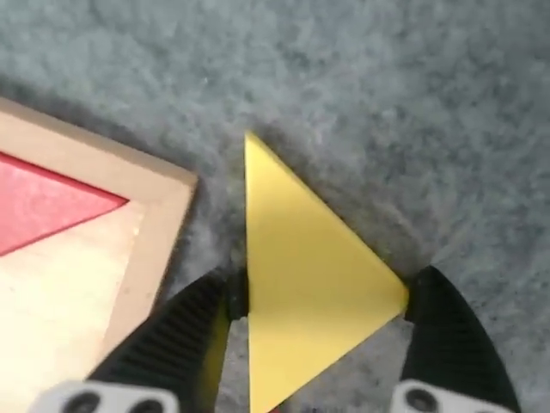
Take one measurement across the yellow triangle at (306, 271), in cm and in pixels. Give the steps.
Real size ≈ 4.0 cm
Edges: (248, 273), (390, 270)
Size in the image = √((390 − 248)² + (273 − 270)²) = 142 px
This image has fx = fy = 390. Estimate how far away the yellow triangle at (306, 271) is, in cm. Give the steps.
Distance from the camera = focal length × real size / size in the image = 390 × 4.0 / 142 = 11.0 cm
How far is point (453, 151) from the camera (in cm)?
10.2
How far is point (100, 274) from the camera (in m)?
0.11
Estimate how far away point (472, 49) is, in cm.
9.3
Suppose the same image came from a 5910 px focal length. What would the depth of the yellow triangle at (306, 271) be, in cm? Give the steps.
Distance from the camera = focal length × real size / size in the image = 5910 × 4.0 / 142 = 166.5 cm
